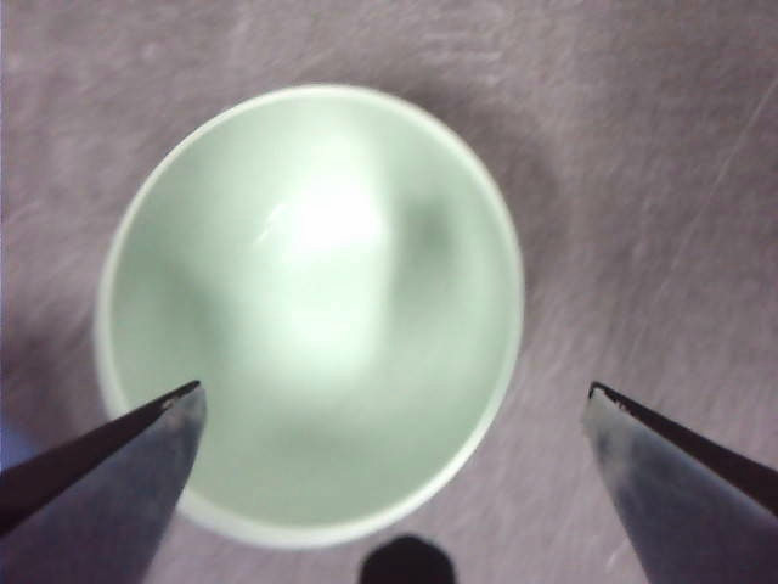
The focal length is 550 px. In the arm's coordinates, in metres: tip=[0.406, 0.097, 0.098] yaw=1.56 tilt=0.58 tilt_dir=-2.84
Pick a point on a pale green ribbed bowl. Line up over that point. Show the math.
Pale green ribbed bowl: pixel (314, 262)
Spot straight below the gripper: (427, 394)
Offset right in the image: about -0.052 m
Offset up in the image: about 0.053 m
Image right, in the arm's axes = (cos(yaw), sin(yaw)) = (cos(1.56), sin(1.56)) = (0.011, 1.000)
Image up, in the arm's axes = (-sin(yaw), cos(yaw)) = (-1.000, 0.011)
Move = offset right * image right + offset up * image up = -0.052 * (0.011, 1.000) + 0.053 * (-1.000, 0.011) = (-0.054, -0.051) m
Target = tip + move = (0.406, 0.097) + (-0.054, -0.051) = (0.352, 0.046) m
Distance to move = sqrt((-0.054)^2 + (-0.051)^2) = 0.074 m
Lined up already (within 0.02 m)? 0.074 >= 0.02, so no
